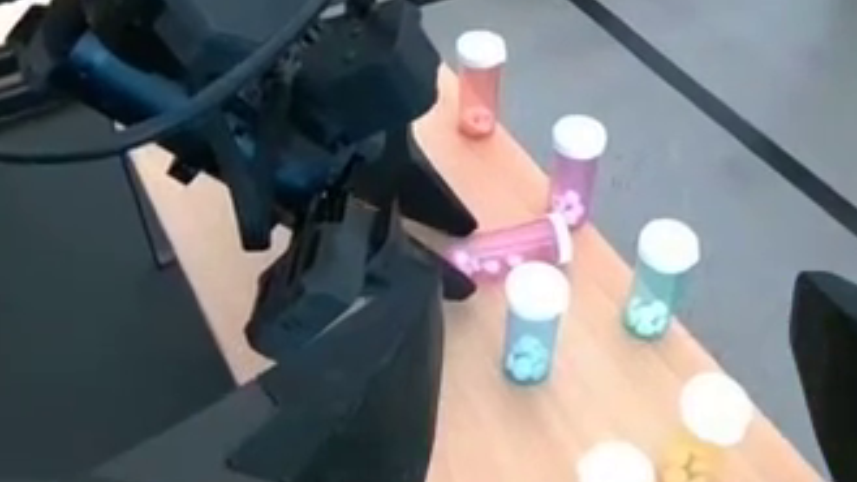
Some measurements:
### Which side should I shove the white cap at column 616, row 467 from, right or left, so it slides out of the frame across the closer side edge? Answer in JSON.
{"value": "left"}

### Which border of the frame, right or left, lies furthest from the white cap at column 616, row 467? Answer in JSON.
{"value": "left"}

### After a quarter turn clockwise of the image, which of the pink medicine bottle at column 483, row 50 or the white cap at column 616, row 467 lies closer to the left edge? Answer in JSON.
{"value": "the white cap"}

